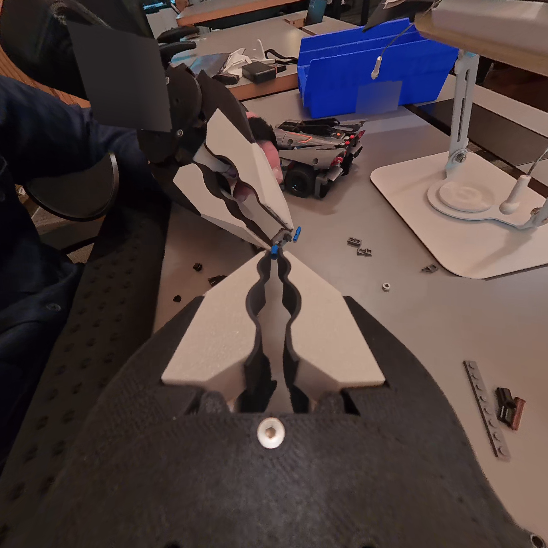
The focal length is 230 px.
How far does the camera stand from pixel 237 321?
0.082 metres

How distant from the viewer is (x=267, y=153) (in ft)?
0.644

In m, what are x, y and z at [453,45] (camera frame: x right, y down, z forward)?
(0.176, -0.224, 0.225)

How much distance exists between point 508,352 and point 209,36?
1798 millimetres

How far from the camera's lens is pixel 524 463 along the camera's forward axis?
15.5 cm

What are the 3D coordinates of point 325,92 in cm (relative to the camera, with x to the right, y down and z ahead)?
(10.6, -37.1, 47.1)

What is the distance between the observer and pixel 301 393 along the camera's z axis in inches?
7.76

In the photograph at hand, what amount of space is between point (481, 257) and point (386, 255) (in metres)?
0.095

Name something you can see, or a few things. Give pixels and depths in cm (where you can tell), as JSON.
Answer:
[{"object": "counter", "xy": [415, 326], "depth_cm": 21.9}, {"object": "blue bin", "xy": [370, 68]}, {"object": "part-built grey car", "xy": [320, 154], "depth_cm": 30.5}, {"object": "blue pin", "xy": [273, 252]}]

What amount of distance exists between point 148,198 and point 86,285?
176mm

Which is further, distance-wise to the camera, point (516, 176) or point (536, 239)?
point (516, 176)

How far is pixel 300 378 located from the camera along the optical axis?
0.236 ft

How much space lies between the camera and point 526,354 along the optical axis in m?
0.192

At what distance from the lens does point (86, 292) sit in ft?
0.890

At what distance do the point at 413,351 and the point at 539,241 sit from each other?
20.1 cm

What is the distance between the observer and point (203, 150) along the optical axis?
19.4 cm

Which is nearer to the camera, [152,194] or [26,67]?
[26,67]

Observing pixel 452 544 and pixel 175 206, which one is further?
pixel 175 206
